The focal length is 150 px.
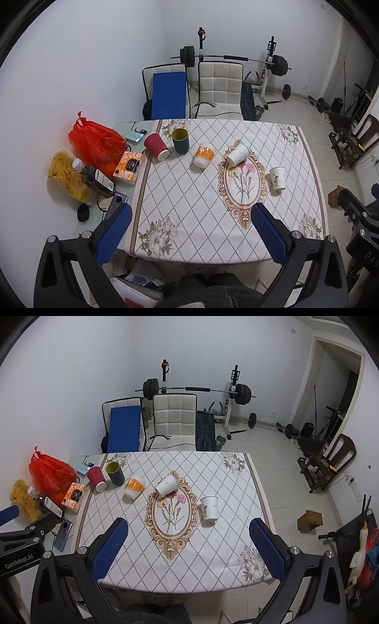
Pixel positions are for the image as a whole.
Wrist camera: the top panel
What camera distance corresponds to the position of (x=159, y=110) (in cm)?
114.3

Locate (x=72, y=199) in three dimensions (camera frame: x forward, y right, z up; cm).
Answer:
(48.6, -54.0, -17.4)

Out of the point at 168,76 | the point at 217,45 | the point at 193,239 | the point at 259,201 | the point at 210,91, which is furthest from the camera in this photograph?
the point at 217,45

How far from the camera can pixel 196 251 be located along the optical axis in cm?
43.1

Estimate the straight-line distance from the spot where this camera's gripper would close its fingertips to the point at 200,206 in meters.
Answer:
0.414

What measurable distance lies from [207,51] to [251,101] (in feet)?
3.257

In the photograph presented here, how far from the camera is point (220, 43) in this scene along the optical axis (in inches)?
61.42

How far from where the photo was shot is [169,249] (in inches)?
17.35

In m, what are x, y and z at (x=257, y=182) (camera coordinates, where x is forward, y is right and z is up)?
(0.552, 0.277, -0.089)

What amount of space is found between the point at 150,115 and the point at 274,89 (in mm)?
2243

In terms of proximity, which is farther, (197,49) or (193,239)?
(197,49)

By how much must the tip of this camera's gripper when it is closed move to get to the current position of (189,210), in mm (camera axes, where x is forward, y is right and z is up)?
(385, -3, -148)

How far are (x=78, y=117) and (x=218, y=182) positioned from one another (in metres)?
0.693

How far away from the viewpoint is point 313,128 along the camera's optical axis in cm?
163.5

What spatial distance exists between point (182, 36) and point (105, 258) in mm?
2317

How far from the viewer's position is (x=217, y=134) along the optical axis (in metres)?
0.703

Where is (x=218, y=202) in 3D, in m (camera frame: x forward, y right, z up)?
(0.524, 0.105, -0.156)

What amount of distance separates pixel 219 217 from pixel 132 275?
843mm

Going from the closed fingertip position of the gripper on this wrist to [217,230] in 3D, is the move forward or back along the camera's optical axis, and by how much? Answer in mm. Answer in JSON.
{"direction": "forward", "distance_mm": 337}

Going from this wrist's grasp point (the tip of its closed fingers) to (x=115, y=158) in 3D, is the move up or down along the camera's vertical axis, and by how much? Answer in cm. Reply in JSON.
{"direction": "up", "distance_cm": 4.2}

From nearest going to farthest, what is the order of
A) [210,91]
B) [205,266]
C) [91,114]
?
1. [91,114]
2. [205,266]
3. [210,91]

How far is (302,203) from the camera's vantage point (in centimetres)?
47.3

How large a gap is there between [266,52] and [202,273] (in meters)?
2.834

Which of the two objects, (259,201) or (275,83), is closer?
(259,201)

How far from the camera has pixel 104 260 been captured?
0.066 meters

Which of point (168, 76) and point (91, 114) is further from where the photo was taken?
point (168, 76)

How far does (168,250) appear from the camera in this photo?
1.439 feet
